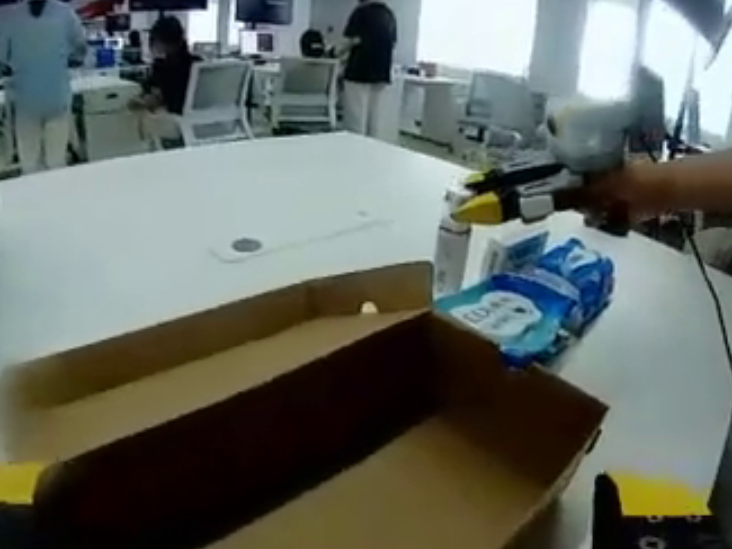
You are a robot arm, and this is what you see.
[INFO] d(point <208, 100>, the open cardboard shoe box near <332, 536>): 266.0 centimetres
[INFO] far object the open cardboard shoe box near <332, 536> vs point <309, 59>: Point <309, 59>
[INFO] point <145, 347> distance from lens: 35.4 centimetres
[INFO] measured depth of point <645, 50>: 95.9 centimetres
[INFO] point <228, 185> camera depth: 82.6 centimetres
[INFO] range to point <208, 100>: 248.8 centimetres
